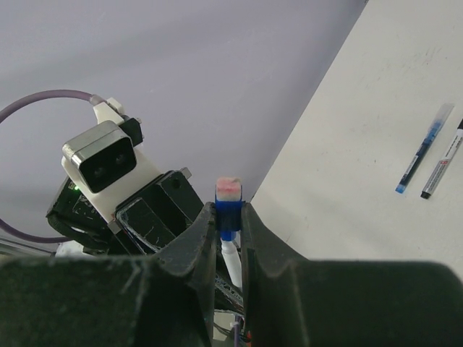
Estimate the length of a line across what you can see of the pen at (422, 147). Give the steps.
Actual size ≈ 14.5 cm
Edge pixels: (397, 191), (449, 103)
Size in pixels = √((449 − 397)² + (191 − 103)²) = 102 px
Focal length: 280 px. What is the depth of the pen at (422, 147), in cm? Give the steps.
Depth = focal length × actual size ÷ size in pixels = 280 × 14.5 ÷ 102 = 39.8 cm
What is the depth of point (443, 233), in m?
0.335
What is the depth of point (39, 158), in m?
0.655
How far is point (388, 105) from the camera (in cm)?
49.0
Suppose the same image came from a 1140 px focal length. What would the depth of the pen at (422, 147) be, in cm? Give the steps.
Depth = focal length × actual size ÷ size in pixels = 1140 × 14.5 ÷ 102 = 162.1 cm
